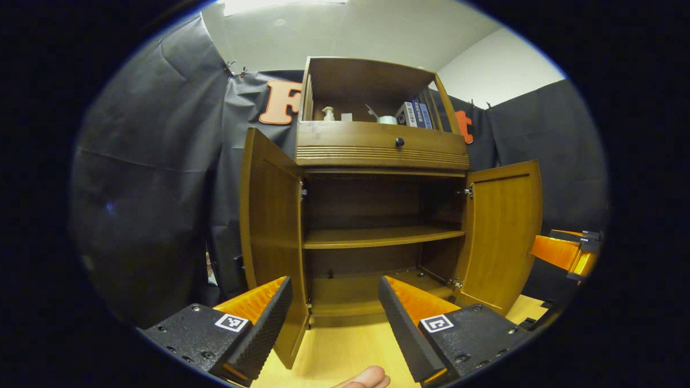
est. distance the white cup @ (387, 119) to the pump bottle @ (329, 113): 24.6cm
the white cup @ (387, 119) depth estimate: 61.9cm
lens-to-pump bottle @ (329, 113) distance: 69.1cm
nearer to lens (the drawer @ (343, 142) / the point at (362, 119)): the drawer @ (343, 142)
the round black knob @ (399, 141) range from camera: 44.9cm
viewer distance to the point at (455, 120): 51.6cm
